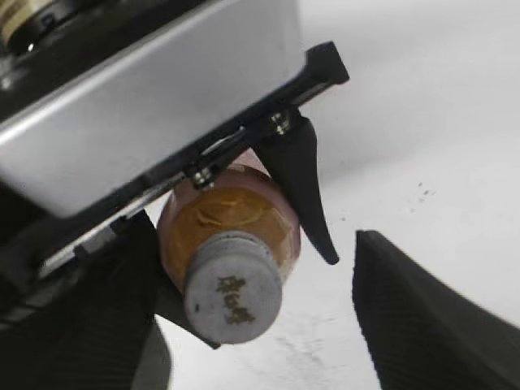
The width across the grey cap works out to 0.028 m.
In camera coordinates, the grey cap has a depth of 0.118 m.
